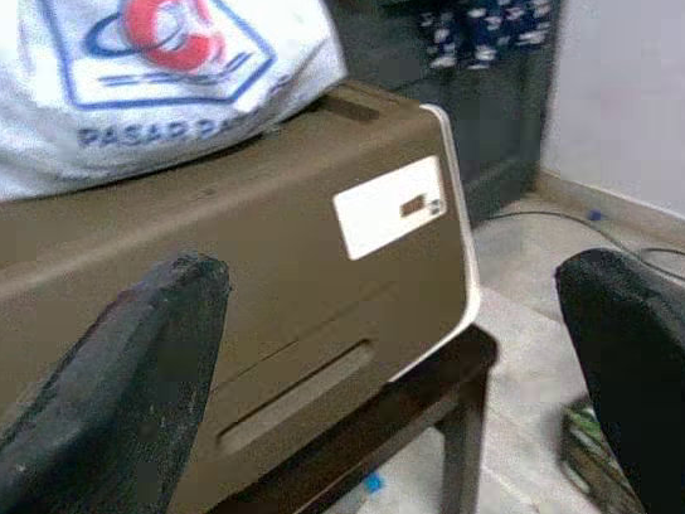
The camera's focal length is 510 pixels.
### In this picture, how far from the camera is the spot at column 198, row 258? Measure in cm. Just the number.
9.2

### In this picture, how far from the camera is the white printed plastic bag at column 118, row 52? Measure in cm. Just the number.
32.9

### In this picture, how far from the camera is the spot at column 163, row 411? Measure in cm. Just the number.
7.3

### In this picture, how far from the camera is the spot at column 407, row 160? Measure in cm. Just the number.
36.7

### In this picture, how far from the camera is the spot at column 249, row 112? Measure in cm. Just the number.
37.9

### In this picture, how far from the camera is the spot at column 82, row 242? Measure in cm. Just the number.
28.1

